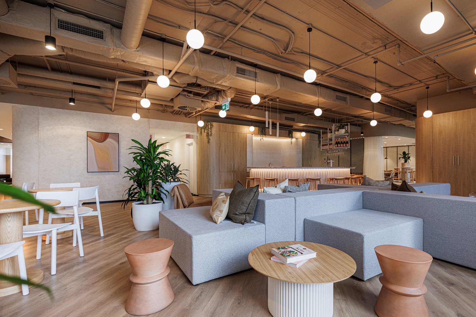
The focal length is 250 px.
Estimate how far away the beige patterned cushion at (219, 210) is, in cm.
297.9
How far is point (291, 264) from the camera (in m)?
1.978
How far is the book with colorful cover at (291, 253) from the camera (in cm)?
207.4
